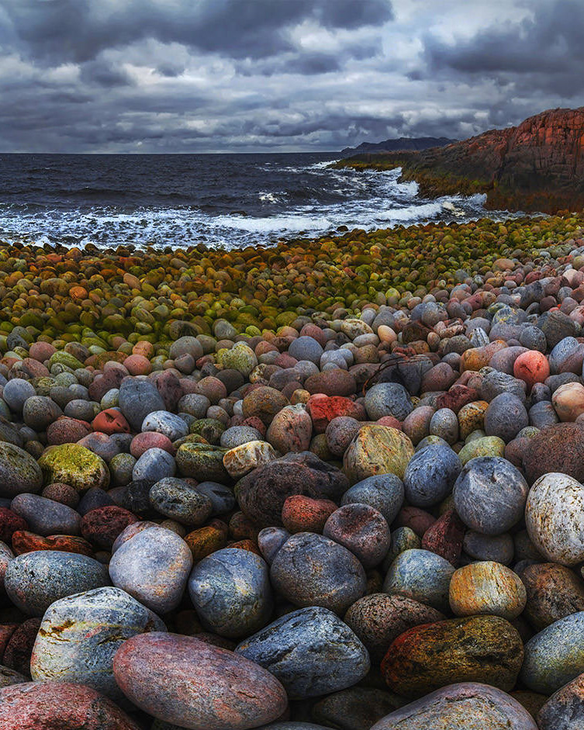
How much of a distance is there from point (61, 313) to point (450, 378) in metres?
4.33

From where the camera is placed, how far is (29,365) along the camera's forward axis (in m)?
4.44

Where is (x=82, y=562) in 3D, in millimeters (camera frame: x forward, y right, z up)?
(2166, -856, -809)

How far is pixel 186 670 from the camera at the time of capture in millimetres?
1607

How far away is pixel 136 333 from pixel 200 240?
6.99 m

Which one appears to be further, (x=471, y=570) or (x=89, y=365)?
(x=89, y=365)

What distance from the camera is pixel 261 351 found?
15.6 ft

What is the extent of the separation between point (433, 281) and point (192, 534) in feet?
17.8

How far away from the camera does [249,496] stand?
266 centimetres

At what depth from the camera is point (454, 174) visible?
76.8 ft

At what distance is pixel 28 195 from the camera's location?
21203 mm

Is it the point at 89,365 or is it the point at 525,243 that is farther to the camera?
the point at 525,243

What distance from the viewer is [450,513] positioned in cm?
244

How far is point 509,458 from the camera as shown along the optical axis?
9.00 feet

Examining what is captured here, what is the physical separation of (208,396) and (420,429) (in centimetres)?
164

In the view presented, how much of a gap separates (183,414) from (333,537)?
71.4 inches

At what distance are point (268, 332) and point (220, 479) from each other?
2.44 m

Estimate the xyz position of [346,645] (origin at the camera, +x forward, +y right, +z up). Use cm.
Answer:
(183, 19, -97)

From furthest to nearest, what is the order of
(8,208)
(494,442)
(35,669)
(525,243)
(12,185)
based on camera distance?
(12,185) > (8,208) > (525,243) > (494,442) > (35,669)

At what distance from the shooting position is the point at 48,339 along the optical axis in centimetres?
534

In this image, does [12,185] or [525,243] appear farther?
[12,185]

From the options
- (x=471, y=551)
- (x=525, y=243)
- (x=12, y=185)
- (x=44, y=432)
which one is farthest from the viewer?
(x=12, y=185)

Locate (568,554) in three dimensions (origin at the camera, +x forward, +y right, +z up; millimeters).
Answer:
(2072, 1080, -740)
